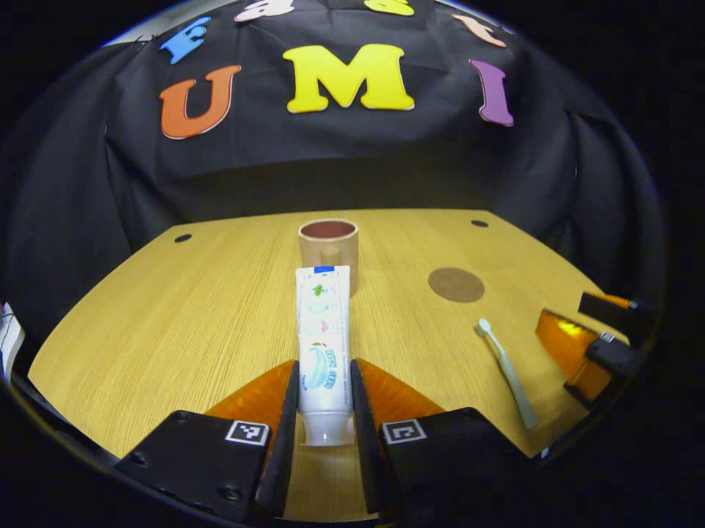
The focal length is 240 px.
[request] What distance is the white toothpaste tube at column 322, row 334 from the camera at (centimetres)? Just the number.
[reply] 12.8
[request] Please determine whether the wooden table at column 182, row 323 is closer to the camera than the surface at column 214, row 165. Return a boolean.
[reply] True
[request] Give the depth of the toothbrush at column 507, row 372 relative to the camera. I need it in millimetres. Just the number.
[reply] 182
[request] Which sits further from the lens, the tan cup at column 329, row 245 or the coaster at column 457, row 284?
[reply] coaster
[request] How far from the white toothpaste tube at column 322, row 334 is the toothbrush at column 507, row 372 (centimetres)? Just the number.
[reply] 20.8
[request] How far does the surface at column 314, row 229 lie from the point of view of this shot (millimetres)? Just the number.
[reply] 298
